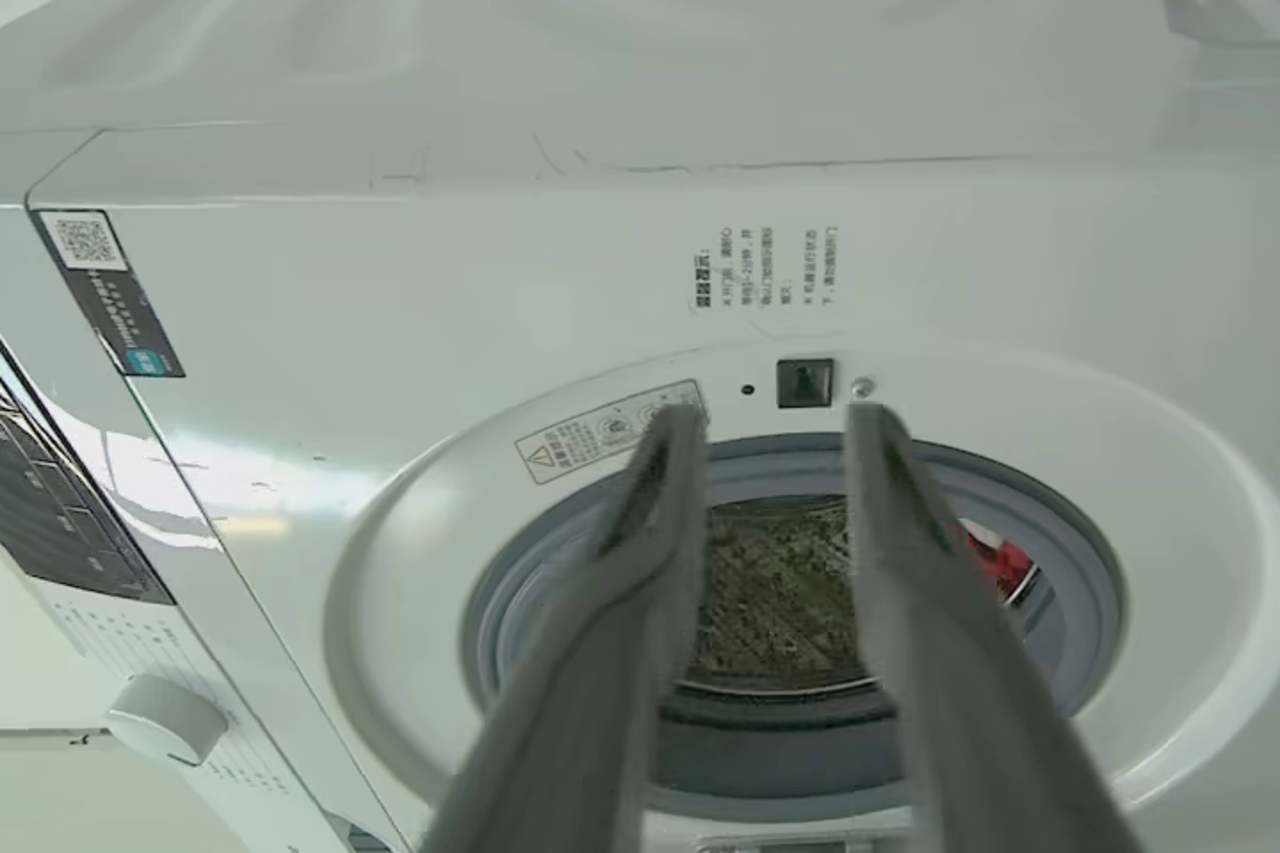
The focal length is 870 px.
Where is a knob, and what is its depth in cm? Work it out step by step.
Location: (171, 725)
Edges: (122, 693), (209, 751)
Span in the image = sqrt((209 - 122)**2 + (751 - 693)**2) = 105 px
Actual span ~ 5.2 cm
Depth = focal length * actual span / span in the image = 870 * 5.2 / 105 = 43.1 cm
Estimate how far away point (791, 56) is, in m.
0.344
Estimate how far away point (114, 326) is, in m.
0.290
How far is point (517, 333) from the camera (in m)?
0.296
